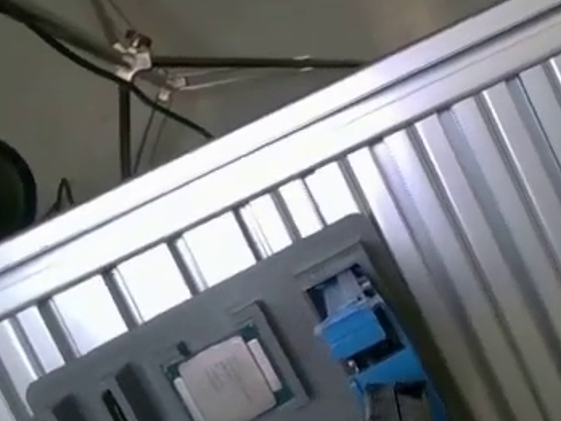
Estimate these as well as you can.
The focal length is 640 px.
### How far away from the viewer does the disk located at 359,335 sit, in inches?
I'd say 7.9 inches.

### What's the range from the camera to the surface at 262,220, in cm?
Approximately 34.8 centimeters.

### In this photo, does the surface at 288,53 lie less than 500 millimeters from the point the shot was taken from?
no

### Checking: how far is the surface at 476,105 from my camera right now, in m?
Somewhere near 0.339 meters.

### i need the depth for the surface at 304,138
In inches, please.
13.6 inches.

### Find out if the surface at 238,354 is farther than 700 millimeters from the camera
no

